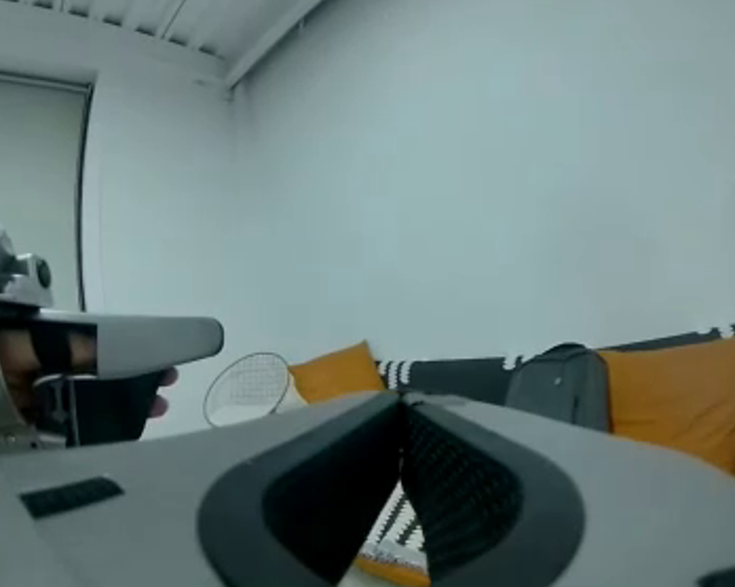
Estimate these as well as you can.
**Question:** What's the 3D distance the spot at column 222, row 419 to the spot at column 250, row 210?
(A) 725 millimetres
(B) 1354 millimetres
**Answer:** B

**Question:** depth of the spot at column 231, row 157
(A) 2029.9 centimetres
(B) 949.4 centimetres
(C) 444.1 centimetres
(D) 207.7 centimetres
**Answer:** D

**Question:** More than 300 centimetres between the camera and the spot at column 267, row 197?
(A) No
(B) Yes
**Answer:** A

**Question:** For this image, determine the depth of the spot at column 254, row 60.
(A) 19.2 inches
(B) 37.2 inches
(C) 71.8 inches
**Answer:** C

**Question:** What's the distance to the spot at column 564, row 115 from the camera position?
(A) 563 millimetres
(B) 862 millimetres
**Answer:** B

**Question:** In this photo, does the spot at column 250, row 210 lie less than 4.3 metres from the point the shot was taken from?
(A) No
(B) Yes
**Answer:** B

